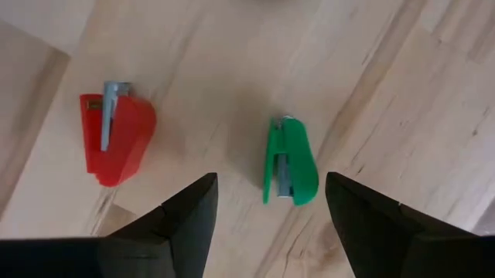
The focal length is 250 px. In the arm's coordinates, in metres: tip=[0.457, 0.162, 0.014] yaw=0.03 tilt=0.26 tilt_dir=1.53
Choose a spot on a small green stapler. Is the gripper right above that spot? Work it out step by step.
Small green stapler: at (290, 161)
Spot straight below the gripper: (274, 177)
Offset right in the image ≈ 0.006 m
Offset up in the image ≈ 0.008 m
Image right, in the arm's axes = (cos(yaw), sin(yaw)) = (cos(0.03), sin(0.03)) = (1.000, 0.030)
Image up, in the arm's axes = (-sin(yaw), cos(yaw)) = (-0.030, 1.000)
Move = offset right * image right + offset up * image up = 0.006 * (1.000, 0.030) + 0.008 * (-0.030, 1.000) = (0.006, 0.008) m
Target = tip + move = (0.457, 0.162) + (0.006, 0.008) = (0.463, 0.170) m
Distance to move = sqrt(0.006^2 + 0.008^2) = 0.010 m
Lined up (within 0.02 m)? 0.010 < 0.02, so yes
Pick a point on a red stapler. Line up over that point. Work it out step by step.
Red stapler: at (117, 139)
Spot straight below the gripper: (274, 177)
Offset right in the image ≈ -0.069 m
Offset up in the image ≈ 0.018 m
Image right, in the arm's axes = (cos(yaw), sin(yaw)) = (cos(0.03), sin(0.03)) = (1.000, 0.030)
Image up, in the arm's axes = (-sin(yaw), cos(yaw)) = (-0.030, 1.000)
Move = offset right * image right + offset up * image up = -0.069 * (1.000, 0.030) + 0.018 * (-0.030, 1.000) = (-0.070, 0.016) m
Target = tip + move = (0.457, 0.162) + (-0.070, 0.016) = (0.387, 0.178) m
Distance to move = sqrt((-0.070)^2 + 0.016^2) = 0.072 m
Lined up before moving (within 0.02 m)? 0.072 >= 0.02, so no
